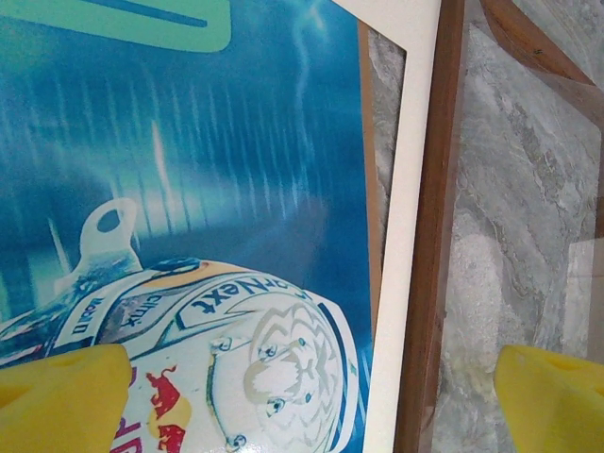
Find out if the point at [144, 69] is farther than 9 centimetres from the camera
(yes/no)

Yes

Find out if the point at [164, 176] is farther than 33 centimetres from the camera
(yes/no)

No

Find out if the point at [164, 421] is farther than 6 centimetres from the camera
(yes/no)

Yes

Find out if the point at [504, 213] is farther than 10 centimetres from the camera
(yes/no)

Yes

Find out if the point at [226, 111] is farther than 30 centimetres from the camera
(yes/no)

No

